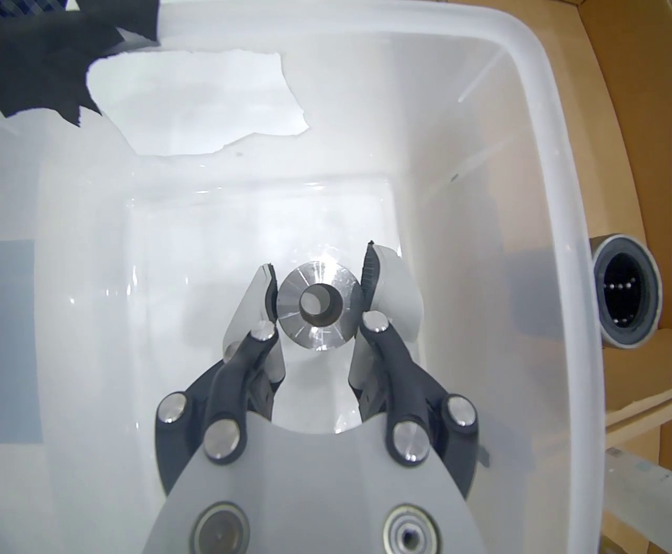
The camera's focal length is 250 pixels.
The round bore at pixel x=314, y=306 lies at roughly 0.106 m from the camera.
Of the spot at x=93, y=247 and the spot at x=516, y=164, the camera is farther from the spot at x=93, y=247.
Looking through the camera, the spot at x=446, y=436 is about 0.063 m away.
